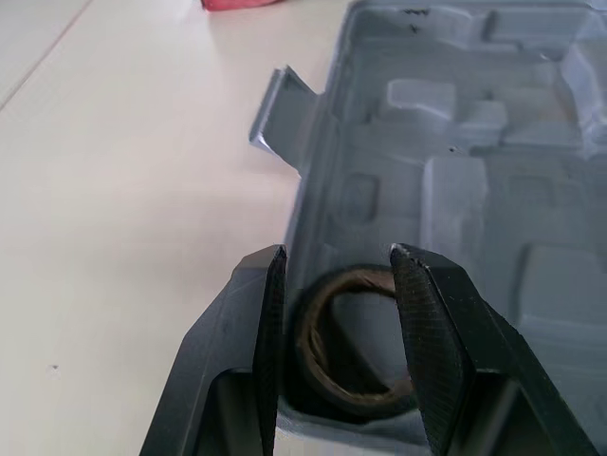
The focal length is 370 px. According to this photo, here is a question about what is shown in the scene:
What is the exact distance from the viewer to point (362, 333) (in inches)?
4.35

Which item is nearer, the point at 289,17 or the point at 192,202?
the point at 192,202

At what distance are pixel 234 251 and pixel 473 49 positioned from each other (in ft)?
0.496

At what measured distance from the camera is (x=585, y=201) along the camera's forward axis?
0.131 meters

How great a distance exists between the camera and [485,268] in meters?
0.120

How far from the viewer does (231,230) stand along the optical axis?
0.482ft

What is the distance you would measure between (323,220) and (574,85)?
0.122 m

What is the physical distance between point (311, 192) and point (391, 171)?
34mm

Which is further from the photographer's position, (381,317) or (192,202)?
(192,202)

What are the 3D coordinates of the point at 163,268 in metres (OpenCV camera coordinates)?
(-0.054, 0.016, 0.142)

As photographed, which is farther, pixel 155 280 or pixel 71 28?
pixel 71 28

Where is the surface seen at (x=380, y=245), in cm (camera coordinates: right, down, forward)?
(2.6, 0.6, 12.8)

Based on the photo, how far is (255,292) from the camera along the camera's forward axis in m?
0.073

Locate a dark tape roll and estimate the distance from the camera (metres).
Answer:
(354,343), 0.109 metres

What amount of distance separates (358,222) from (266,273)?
0.063m

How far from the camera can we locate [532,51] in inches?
6.93

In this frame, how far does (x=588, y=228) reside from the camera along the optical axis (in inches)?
4.91

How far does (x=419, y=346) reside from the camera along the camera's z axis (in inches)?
3.12
